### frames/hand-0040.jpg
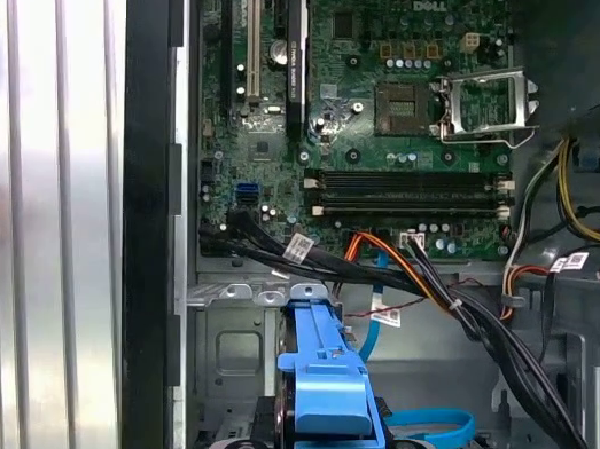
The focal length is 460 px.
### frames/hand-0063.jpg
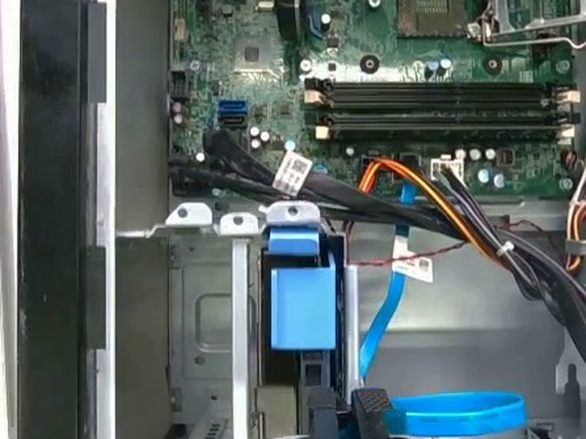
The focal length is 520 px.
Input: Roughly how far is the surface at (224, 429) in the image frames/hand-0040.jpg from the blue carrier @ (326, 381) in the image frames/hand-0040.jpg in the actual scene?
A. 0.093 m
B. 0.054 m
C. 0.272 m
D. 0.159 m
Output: C
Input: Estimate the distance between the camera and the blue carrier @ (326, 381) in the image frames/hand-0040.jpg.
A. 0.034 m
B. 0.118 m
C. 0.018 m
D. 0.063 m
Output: B
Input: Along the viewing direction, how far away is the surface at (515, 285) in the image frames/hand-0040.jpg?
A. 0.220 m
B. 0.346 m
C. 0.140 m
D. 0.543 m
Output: B
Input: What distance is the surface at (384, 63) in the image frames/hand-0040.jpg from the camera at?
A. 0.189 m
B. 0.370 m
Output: B
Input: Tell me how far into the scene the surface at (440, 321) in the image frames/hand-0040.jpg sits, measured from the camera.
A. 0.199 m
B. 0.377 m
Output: B
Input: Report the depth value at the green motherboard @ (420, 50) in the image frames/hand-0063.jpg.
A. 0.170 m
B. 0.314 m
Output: B
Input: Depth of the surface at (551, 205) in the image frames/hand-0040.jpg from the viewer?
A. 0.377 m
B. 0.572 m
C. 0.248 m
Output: A
